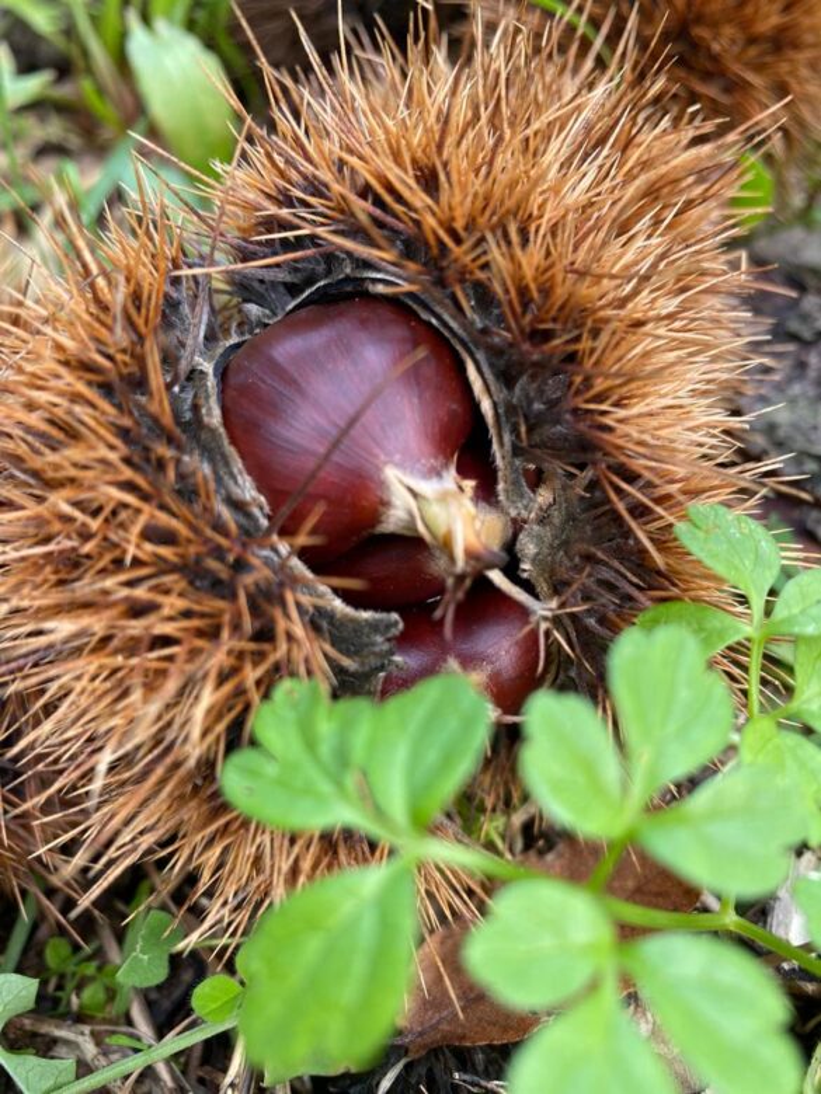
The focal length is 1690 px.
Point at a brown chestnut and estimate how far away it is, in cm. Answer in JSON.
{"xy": [359, 431], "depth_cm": 17.4}
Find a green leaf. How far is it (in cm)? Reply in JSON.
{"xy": [359, 756], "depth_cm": 14.2}
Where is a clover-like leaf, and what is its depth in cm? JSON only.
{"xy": [333, 968], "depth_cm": 13.1}
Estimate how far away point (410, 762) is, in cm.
14.0
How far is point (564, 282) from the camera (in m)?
0.18
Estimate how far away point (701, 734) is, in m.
0.14
